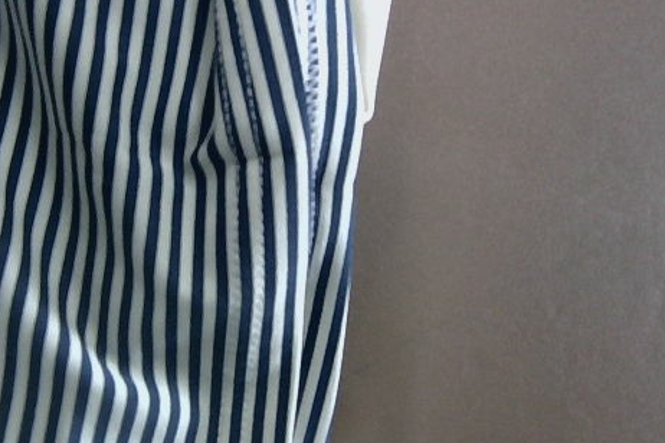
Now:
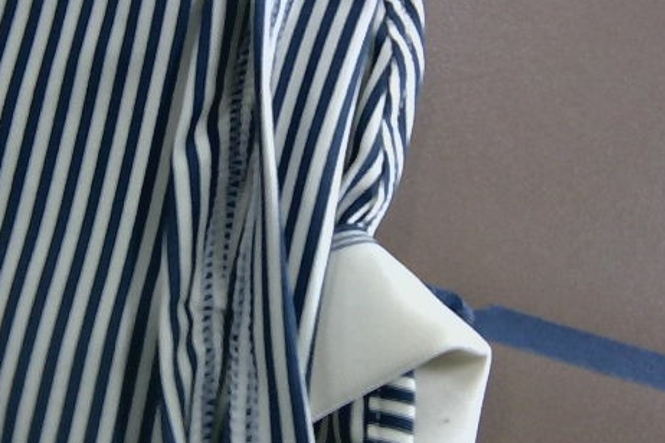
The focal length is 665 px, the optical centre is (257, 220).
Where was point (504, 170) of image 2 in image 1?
out of view
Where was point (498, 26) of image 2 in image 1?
out of view
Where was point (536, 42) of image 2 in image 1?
out of view
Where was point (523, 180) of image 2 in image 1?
out of view
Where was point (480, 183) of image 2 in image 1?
out of view
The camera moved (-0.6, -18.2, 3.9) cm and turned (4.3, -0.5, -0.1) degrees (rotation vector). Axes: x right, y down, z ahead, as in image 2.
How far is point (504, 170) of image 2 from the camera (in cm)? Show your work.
Same point in image 1: out of view, so can't triangulate
Depth ≈ 19.1 cm
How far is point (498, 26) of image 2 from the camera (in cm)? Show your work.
Same point in image 1: out of view, so can't triangulate
Depth ≈ 19.7 cm
